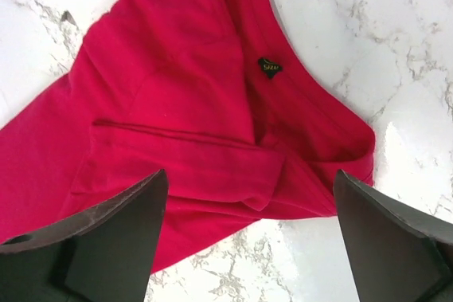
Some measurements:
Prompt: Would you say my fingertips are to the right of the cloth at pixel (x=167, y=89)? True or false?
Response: true

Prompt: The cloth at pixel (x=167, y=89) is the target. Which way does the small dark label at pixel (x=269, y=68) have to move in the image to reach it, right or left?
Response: left

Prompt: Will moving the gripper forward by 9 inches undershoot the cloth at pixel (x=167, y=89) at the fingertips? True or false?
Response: false

